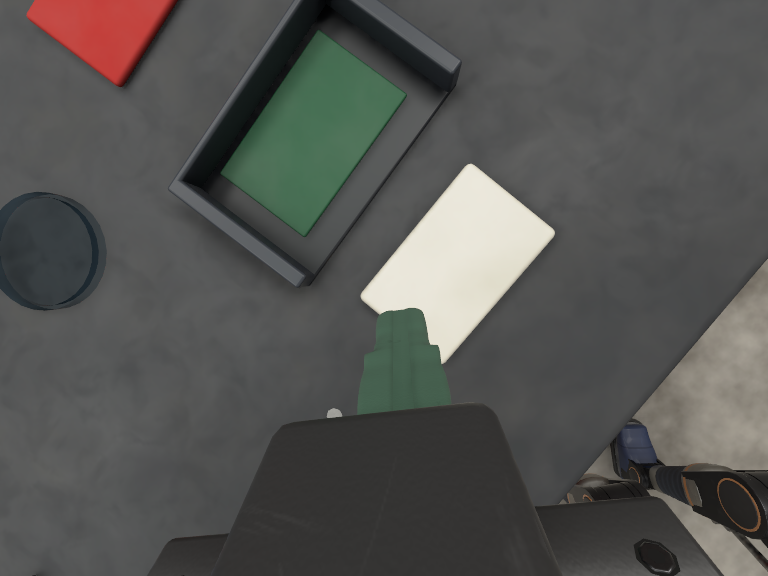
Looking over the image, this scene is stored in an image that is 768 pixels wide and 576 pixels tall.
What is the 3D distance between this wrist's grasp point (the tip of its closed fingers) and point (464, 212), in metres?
0.09

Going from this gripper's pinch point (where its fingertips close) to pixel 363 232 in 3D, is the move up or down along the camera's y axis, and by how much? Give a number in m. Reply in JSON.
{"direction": "up", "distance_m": 0.054}

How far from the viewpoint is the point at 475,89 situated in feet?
0.72

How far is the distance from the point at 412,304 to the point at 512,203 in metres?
0.09

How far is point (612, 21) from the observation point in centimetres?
21.3

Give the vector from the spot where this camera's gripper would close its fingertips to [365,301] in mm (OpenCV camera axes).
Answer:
(-20, -9, 57)

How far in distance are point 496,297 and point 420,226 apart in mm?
64

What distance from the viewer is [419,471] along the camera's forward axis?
3.8 cm

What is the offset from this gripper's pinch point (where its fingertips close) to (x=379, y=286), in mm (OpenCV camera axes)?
(-11, -19, 54)

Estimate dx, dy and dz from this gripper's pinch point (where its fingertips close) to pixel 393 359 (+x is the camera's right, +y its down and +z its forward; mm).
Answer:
(-5, 7, -44)

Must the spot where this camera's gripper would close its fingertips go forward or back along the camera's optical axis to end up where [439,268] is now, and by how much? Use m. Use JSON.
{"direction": "forward", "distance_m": 0.051}

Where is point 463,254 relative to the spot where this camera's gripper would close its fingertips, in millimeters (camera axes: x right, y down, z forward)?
(41, -39, 50)

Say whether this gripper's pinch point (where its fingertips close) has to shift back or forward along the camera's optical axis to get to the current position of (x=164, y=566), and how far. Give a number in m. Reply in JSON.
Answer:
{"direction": "back", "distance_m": 0.112}

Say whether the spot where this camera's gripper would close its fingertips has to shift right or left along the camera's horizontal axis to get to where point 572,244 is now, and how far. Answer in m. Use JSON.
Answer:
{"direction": "right", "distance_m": 0.110}

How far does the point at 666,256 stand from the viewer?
8.53 inches

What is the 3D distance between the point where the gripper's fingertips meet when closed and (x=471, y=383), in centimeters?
9.0

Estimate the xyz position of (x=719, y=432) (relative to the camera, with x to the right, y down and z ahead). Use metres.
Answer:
(1.050, 0.452, 1.099)

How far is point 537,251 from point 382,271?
0.314ft

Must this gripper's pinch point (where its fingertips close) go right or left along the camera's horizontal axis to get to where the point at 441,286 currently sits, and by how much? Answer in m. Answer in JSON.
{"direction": "right", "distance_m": 0.027}

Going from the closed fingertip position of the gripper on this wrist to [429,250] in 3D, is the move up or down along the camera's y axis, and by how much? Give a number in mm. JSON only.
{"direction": "up", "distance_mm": 41}
